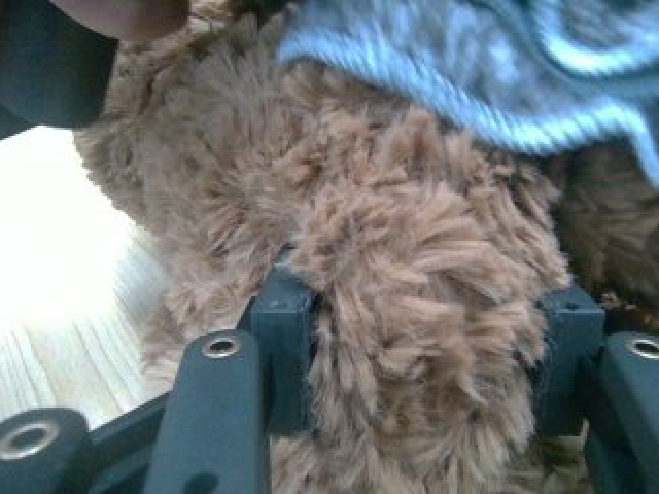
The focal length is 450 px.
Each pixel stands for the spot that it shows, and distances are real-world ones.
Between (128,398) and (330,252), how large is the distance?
0.138 meters

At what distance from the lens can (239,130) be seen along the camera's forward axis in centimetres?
10.1

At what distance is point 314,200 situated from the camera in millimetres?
85

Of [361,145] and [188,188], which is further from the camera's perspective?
[188,188]

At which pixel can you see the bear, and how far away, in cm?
(417, 248), 7.5 cm

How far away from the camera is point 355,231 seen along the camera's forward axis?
0.257 ft

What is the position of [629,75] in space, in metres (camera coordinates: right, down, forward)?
(0.058, -0.034, 0.082)

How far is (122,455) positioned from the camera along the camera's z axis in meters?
0.066

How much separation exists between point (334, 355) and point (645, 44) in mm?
83

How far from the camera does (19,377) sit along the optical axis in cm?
20.2

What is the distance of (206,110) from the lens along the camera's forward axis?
112mm

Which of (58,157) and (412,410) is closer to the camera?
(412,410)

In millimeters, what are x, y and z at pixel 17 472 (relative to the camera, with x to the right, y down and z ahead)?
(-35, 25, 53)

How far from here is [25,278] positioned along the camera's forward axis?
0.861ft

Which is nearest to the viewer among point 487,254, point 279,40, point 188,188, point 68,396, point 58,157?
point 487,254

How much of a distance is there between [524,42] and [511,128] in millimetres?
18

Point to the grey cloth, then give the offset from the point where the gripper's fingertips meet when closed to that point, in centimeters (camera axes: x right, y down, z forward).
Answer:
(600,71), offset (3.5, -4.1, -2.8)

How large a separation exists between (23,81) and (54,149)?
34.4cm

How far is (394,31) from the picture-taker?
9.9cm
